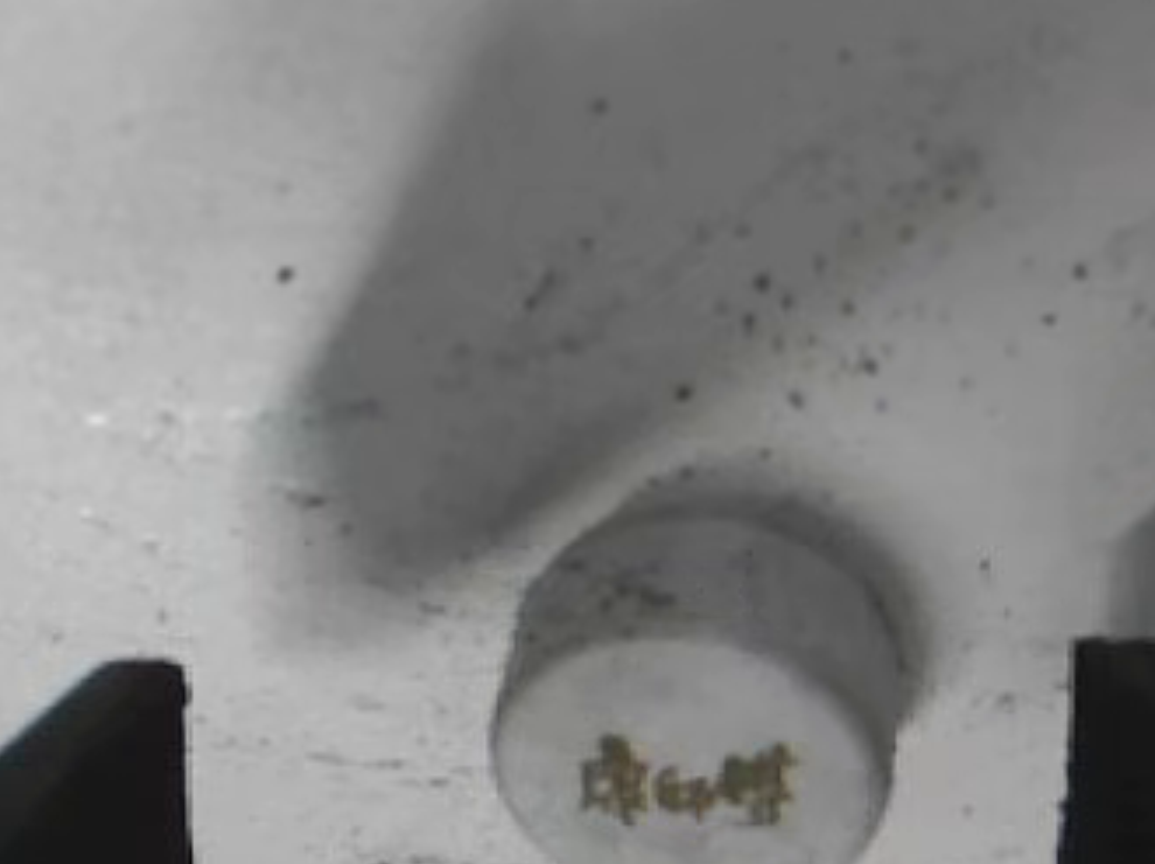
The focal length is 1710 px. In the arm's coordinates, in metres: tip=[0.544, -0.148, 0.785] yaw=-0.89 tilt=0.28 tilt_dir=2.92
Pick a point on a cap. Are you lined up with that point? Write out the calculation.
Cap: at (701, 704)
Going straight down, the gripper lands at: (633, 782)
Offset right in the picture ≈ 0.004 m
Offset up in the picture ≈ 0.008 m
Picture right, in the arm's axes = (cos(yaw), sin(yaw)) = (cos(-0.89), sin(-0.89)) = (0.629, -0.777)
Picture up, in the arm's axes = (-sin(yaw), cos(yaw)) = (0.777, 0.629)
Move = offset right × picture right + offset up × picture up = 0.004 × (0.629, -0.777) + 0.008 × (0.777, 0.629) = (0.009, 0.002) m
Target = tip + move = (0.544, -0.148) + (0.009, 0.002) = (0.553, -0.146) m
Distance to move = √(0.009² + 0.002²) = 0.009 m
Lined up (within 0.02 m)? 0.009 < 0.02, so yes
